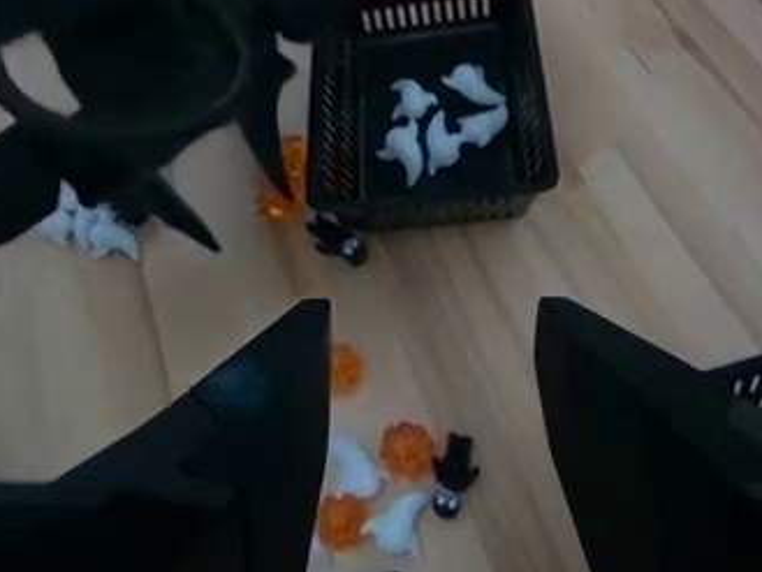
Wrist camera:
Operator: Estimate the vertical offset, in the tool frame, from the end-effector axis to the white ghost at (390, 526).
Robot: The gripper's vertical error to the white ghost at (390, 526), expressed in its own frame, is 182 millimetres down.
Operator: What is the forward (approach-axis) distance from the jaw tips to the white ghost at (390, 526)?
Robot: Looking down the gripper's axis, the fingertips are behind the white ghost at (390, 526) by 148 millimetres.
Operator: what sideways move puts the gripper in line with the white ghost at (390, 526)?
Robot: Relative to the jaws, the side-to-side position of the white ghost at (390, 526) is 1 millimetre left.
